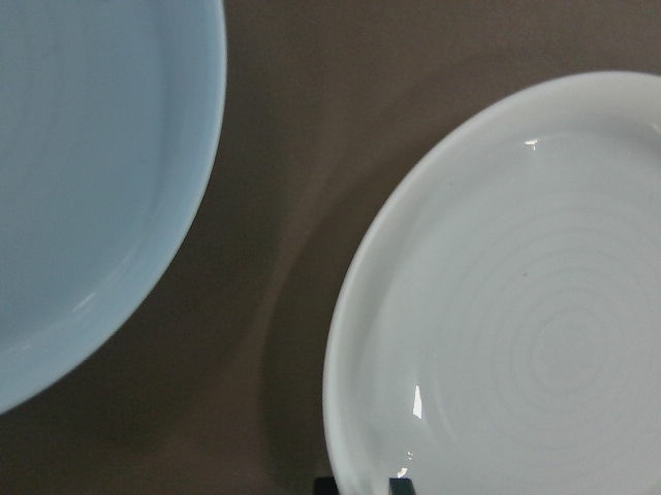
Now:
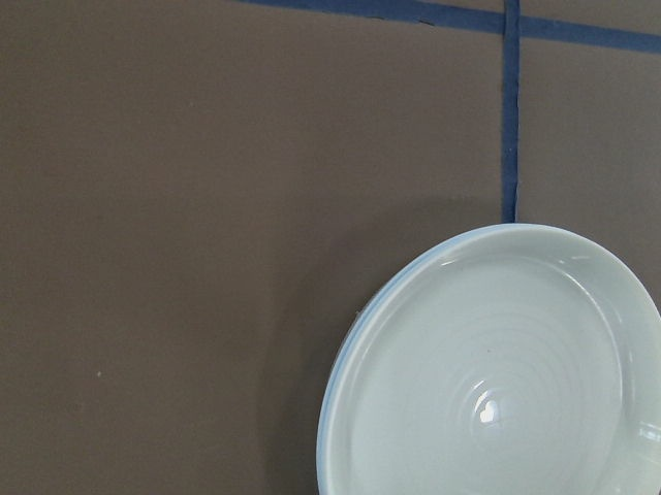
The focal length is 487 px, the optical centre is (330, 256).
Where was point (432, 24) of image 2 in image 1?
out of view
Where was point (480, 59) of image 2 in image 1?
out of view
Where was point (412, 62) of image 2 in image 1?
out of view
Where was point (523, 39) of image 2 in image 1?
out of view
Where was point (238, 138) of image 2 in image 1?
out of view
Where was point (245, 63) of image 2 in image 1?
out of view
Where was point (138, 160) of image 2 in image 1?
out of view
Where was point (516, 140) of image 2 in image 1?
out of view
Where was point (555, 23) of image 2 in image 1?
out of view
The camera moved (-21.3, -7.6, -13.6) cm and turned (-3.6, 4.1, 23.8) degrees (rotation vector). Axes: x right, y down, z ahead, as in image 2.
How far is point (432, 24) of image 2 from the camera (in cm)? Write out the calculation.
In image 1: out of view, so can't triangulate
Depth ≈ 22.0 cm
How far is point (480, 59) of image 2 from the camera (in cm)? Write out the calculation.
In image 1: out of view, so can't triangulate
Depth ≈ 22.9 cm
